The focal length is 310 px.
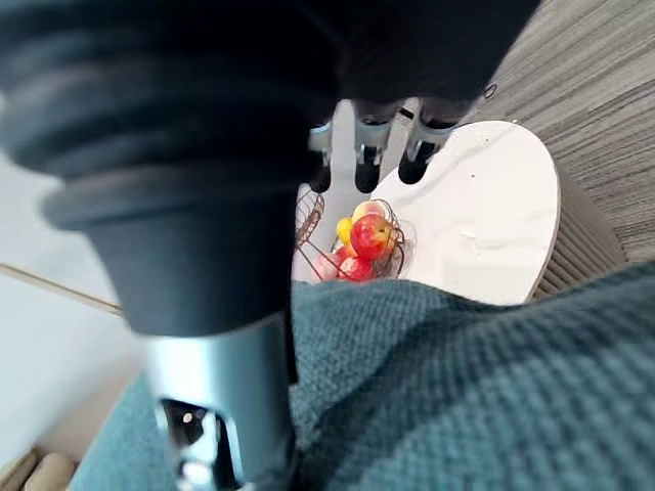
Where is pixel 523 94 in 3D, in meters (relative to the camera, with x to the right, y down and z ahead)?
(0.644, -0.509, 0.968)

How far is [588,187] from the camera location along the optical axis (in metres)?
0.651

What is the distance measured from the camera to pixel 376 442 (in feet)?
0.255

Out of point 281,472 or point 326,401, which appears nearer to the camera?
point 281,472

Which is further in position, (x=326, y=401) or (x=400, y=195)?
(x=400, y=195)

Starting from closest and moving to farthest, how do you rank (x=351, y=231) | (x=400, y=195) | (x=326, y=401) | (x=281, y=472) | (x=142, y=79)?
(x=142, y=79) → (x=281, y=472) → (x=326, y=401) → (x=351, y=231) → (x=400, y=195)

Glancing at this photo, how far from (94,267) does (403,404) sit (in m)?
0.787

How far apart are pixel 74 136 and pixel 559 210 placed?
0.500m

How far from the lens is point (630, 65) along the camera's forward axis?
69.1cm

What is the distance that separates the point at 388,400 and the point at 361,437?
0.039ft

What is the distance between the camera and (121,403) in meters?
0.137

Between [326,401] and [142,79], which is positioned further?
[326,401]

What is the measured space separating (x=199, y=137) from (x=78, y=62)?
17 millimetres

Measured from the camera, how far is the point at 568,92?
2.682 feet

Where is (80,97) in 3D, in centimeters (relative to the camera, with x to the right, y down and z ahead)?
(-3.2, -2.1, 4.1)

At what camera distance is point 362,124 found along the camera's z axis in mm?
141

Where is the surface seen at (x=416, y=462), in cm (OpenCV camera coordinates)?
(2.1, 4.5, 6.6)

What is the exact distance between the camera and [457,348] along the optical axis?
66mm

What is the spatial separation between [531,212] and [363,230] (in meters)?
0.267

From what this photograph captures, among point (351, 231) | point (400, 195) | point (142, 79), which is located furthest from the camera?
point (400, 195)

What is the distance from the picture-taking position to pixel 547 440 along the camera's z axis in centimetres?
4.3

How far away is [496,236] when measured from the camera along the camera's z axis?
456mm
